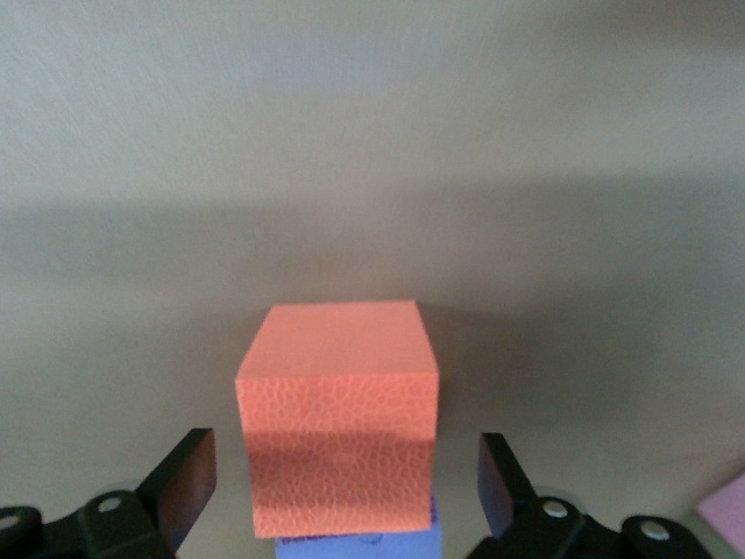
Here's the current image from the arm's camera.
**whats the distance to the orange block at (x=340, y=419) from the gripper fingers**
It's 45 millimeters.

